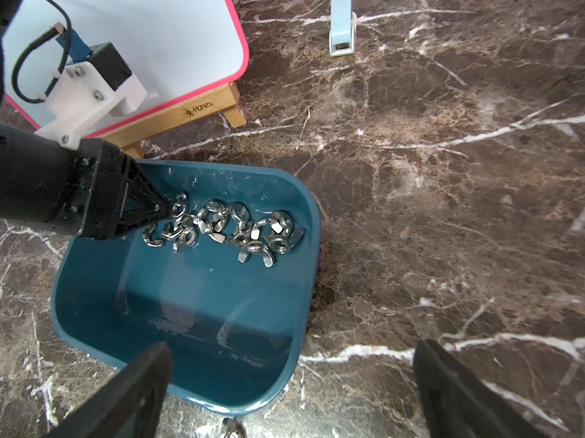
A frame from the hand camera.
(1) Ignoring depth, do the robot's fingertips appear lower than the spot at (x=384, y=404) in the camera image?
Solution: No.
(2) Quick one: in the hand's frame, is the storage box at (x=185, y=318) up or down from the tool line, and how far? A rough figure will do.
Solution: 12 centimetres down.
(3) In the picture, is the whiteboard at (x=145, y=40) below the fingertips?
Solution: No.
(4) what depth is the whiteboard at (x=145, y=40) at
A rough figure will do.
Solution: About 25 centimetres.
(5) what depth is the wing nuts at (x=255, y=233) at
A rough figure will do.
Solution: About 26 centimetres.
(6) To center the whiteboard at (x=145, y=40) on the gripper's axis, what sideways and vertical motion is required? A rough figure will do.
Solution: 14 centimetres left, 12 centimetres up.
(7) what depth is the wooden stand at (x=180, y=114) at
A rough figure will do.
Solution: About 28 centimetres.
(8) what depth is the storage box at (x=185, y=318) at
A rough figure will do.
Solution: About 26 centimetres.
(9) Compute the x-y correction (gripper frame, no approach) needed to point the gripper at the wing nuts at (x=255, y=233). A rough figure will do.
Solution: 3 centimetres left, 4 centimetres down.
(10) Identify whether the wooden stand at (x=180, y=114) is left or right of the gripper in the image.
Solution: Left.
